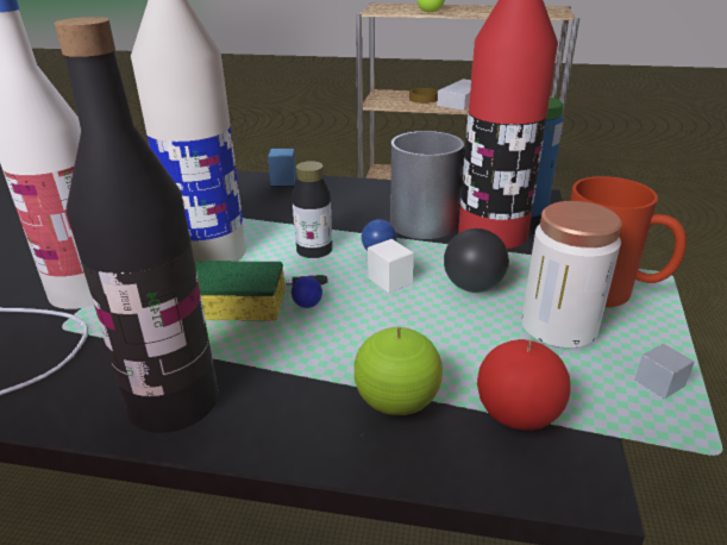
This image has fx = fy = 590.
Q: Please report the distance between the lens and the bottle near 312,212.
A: 67.7 cm
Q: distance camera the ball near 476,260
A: 60.0 cm
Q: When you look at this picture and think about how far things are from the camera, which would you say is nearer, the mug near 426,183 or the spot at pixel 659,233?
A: the mug near 426,183
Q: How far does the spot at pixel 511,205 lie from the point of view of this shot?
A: 69.6 cm
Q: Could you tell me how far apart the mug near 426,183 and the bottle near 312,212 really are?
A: 14.3 cm
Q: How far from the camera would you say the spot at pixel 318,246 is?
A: 70.2 cm
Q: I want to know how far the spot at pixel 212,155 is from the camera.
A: 62.5 cm
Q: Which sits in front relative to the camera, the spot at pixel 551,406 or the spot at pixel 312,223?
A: the spot at pixel 551,406
